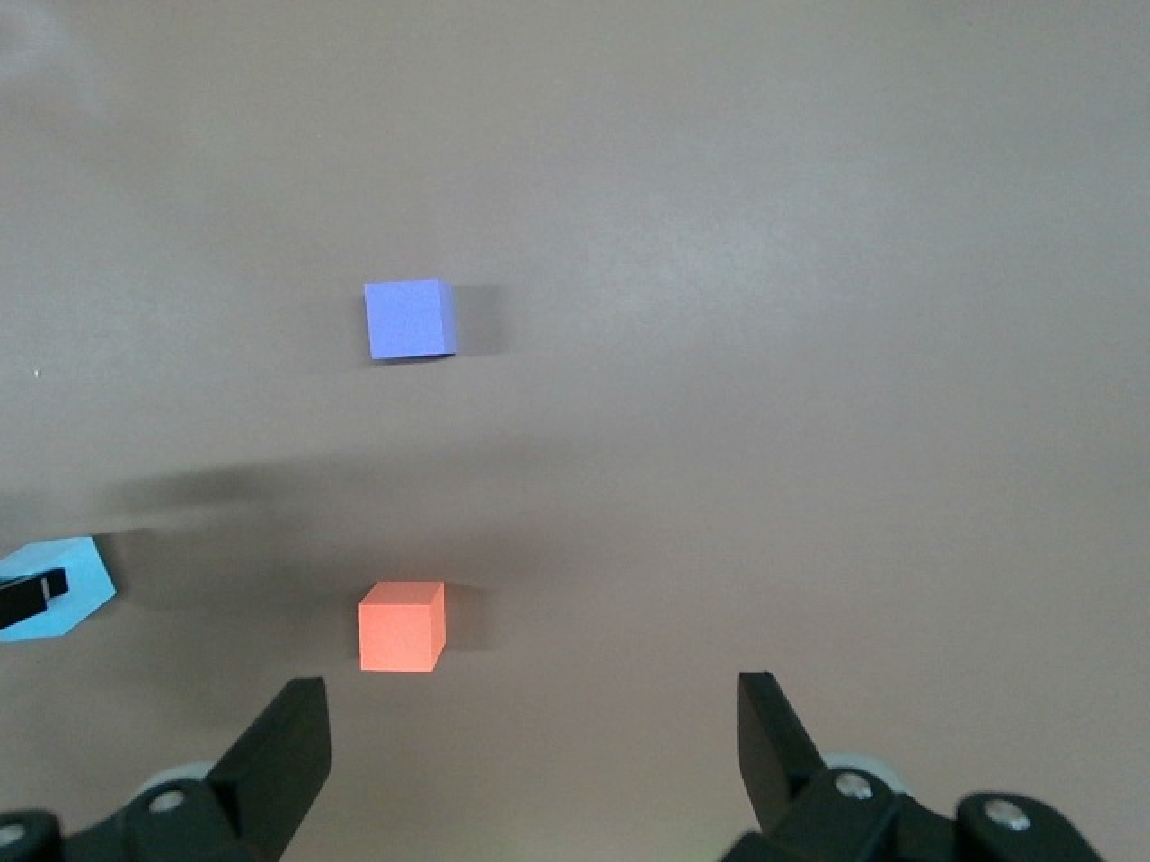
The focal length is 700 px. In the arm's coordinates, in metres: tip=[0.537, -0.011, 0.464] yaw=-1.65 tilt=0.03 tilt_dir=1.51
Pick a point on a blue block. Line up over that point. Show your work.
Blue block: pixel (408, 313)
Spot straight below the gripper: (575, 439)
Error right in the picture ≈ -0.128 m
Error up in the picture ≈ 0.111 m
Picture right, in the arm's axes = (cos(yaw), sin(yaw)) = (cos(-1.65), sin(-1.65)) = (-0.079, -0.997)
Picture up, in the arm's axes = (-sin(yaw), cos(yaw)) = (0.997, -0.079)
Move = error right · picture right + error up · picture up = -0.128 · (-0.079, -0.997) + 0.111 · (0.997, -0.079) = (0.121, 0.119) m
New position = tip + move = (0.537, -0.011) + (0.121, 0.119) = (0.658, 0.108) m
Length of the move = √(0.121² + 0.119²) = 0.170 m
Lined up before moving (within 0.02 m)? 0.170 ≥ 0.02, so no
